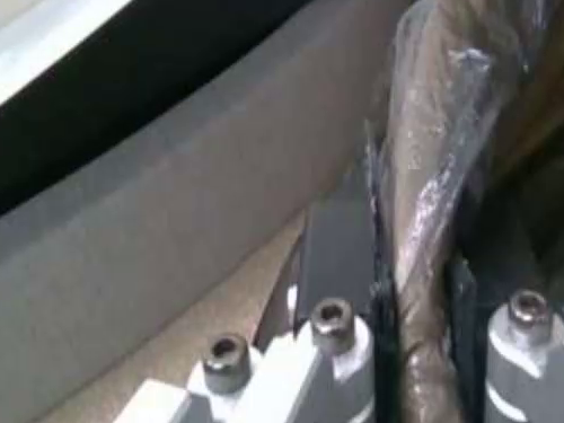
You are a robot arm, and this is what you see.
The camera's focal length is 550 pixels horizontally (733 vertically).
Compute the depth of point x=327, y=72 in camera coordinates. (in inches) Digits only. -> 29
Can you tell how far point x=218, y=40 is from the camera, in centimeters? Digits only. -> 64
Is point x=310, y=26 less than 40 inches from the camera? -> yes
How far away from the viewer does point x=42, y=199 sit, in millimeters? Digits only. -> 610
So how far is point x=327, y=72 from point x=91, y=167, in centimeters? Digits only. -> 31
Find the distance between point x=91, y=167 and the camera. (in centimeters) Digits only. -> 62
